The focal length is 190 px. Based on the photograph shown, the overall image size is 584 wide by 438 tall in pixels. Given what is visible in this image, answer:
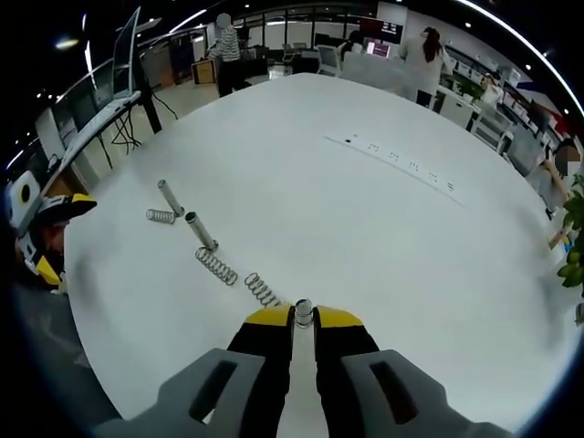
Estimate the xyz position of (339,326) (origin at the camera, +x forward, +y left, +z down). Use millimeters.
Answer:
(82, -19, 50)

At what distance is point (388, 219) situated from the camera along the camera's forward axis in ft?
0.761

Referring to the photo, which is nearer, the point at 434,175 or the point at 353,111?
the point at 434,175

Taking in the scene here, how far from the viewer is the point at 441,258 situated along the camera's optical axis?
198 millimetres

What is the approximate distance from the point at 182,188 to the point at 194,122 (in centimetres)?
27.8

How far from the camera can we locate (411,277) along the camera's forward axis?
0.606 feet

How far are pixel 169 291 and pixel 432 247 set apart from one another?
0.322m

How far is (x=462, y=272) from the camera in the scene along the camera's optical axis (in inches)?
7.26

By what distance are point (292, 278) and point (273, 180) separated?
145mm

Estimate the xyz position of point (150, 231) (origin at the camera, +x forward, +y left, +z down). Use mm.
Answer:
(211, 209, 12)

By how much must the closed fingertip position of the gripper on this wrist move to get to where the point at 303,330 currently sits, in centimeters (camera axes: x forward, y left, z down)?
(3.0, 0.1, 3.5)

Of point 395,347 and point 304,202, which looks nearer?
point 395,347

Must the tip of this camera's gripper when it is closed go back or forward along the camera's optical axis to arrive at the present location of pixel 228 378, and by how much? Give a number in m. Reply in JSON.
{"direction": "back", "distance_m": 0.080}

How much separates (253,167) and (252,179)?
2.8 centimetres

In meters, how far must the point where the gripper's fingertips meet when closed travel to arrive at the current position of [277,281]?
0.063

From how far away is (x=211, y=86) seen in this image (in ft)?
11.586

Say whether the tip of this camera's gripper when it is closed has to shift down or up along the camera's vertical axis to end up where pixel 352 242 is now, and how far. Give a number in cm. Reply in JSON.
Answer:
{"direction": "up", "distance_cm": 4.0}

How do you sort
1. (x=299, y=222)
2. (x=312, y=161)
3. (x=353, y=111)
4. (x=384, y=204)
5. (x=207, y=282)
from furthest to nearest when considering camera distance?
(x=353, y=111) > (x=312, y=161) > (x=384, y=204) > (x=299, y=222) > (x=207, y=282)

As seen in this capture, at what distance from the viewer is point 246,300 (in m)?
0.170

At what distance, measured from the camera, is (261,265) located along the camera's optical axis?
7.58 inches

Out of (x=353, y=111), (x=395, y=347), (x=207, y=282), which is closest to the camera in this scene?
(x=395, y=347)

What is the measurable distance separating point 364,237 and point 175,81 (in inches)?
277.13

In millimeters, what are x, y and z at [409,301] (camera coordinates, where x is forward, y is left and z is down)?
(169, -116, 83)

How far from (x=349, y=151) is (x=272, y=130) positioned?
161mm

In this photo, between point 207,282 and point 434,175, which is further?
point 434,175

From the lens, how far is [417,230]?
22.3 cm

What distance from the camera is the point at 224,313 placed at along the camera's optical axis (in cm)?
16.1
